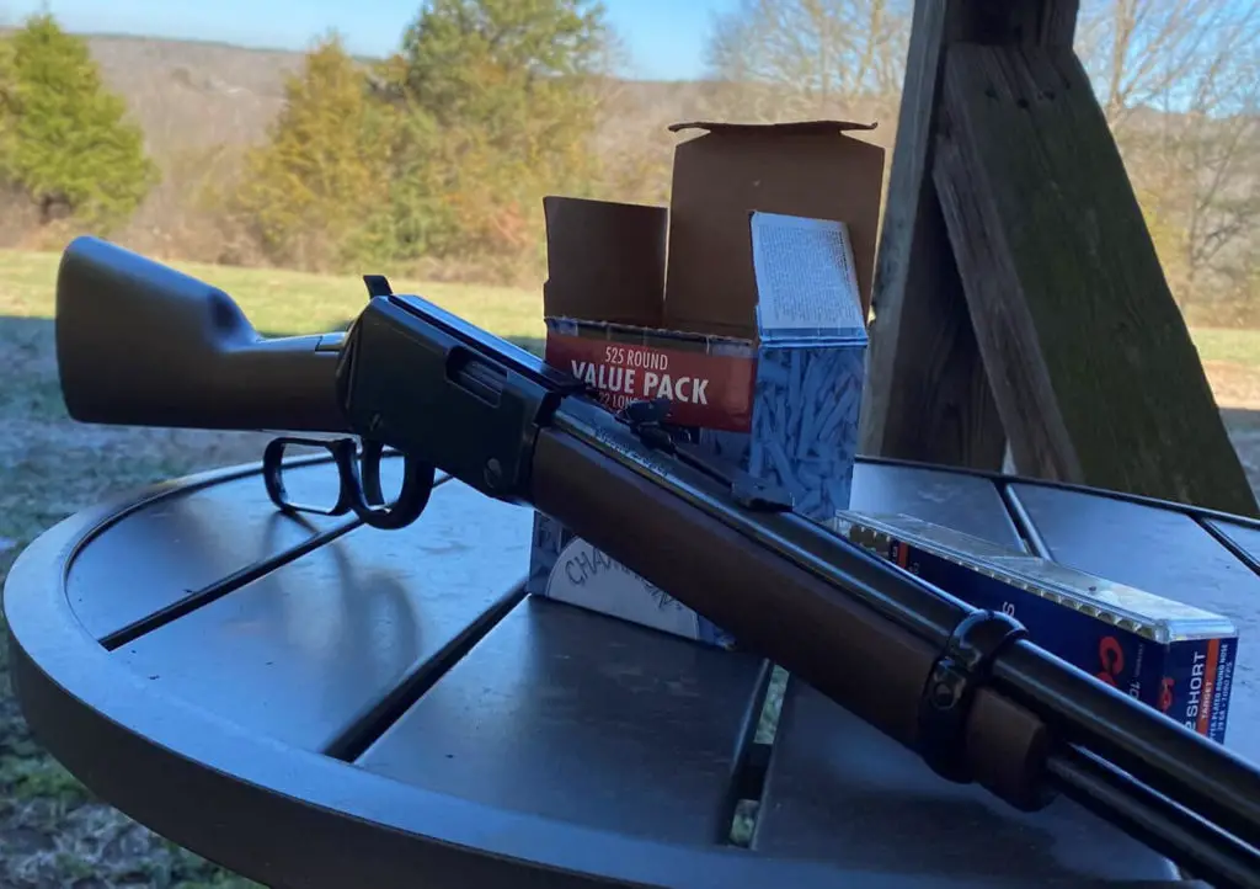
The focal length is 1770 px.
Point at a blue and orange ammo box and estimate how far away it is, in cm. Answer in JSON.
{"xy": [1073, 615], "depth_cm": 56.6}
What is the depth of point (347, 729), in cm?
56.5
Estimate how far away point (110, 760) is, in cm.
54.5
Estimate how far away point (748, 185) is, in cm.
69.9
